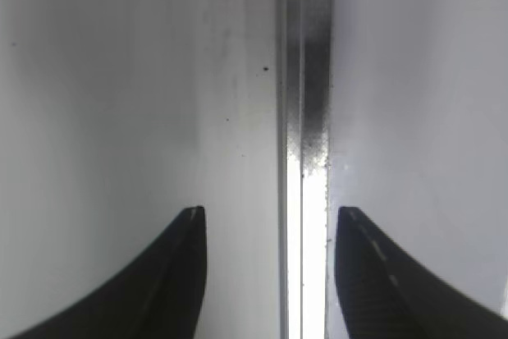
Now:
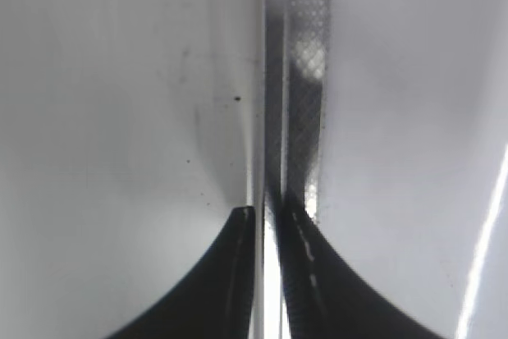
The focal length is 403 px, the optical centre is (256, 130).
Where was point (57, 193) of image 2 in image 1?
[127, 144]
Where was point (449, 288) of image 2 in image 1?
[439, 227]
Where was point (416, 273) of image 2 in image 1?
[411, 213]
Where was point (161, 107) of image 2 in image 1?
[208, 75]
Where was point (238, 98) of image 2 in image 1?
[266, 69]
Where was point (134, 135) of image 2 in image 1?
[187, 97]
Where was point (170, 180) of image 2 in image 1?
[213, 134]
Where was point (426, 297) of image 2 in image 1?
[420, 235]
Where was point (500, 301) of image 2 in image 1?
[484, 241]
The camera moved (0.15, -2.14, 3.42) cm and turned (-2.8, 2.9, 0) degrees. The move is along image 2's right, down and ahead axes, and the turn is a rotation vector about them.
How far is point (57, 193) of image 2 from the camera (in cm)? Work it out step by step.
Match in image 1: (127, 144)
Lens distortion: small
With the camera's turn undone = (127, 144) rotated by (2.8, -2.9, 0) degrees = (104, 124)
Disparity in y = 124 - 193 = -69 px
Pixels from centre = 124 - 130 = -6 px
Depth = (focal length * move down - pixels from centre * move ahead) / disparity = (403 * (-2.14) - (-6) * 3.42) / (-69) = (-862.42 - (-20.52)) / (-69) = -841.9 / (-69) = 12.2 cm
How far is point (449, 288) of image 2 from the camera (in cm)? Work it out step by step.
Match in image 1: (439, 227)
Lens distortion: small
With the camera's turn undone = (439, 227) rotated by (2.8, -2.9, 0) degrees = (413, 205)
Disparity in y = 205 - 288 = -83 px
Pixels from centre = 205 - 130 = 75 px
Depth = (focal length * move down - pixels from centre * move ahead) / disparity = (403 * (-2.14) - 75 * 3.42) / (-83) = (-862.42 - 256.5) / (-83) = -1118.92 / (-83) = 13.5 cm
